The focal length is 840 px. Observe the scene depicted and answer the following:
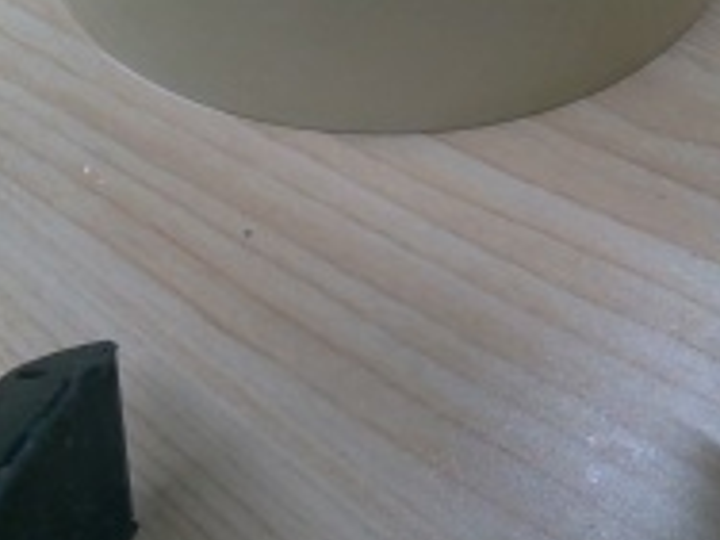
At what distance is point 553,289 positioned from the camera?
0.388 ft

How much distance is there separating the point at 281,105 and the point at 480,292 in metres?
0.043

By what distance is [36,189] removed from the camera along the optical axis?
13.0 centimetres

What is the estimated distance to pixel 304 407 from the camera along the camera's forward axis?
0.109 meters

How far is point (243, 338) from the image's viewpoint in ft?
0.377

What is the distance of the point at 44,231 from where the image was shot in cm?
12.5

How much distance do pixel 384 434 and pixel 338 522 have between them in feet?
0.042

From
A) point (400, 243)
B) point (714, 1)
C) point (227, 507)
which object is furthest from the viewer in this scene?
point (714, 1)

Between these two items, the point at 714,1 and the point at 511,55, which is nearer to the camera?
the point at 511,55

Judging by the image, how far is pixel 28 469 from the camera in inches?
2.59

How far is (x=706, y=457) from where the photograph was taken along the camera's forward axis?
10.4cm

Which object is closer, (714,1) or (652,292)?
(652,292)

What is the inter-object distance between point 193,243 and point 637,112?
0.074 metres

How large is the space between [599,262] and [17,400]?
0.081 metres

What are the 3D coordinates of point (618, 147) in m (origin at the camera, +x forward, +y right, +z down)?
(0.132, 0.041, -0.019)

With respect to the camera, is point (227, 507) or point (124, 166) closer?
point (227, 507)

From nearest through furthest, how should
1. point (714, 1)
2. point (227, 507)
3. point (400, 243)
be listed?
1. point (227, 507)
2. point (400, 243)
3. point (714, 1)

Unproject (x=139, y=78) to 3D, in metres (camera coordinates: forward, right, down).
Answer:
(0.142, -0.037, -0.032)

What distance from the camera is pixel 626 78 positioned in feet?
0.458

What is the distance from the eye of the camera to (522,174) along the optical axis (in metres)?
0.129

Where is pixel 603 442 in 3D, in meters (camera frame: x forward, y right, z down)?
(0.105, 0.031, 0.022)
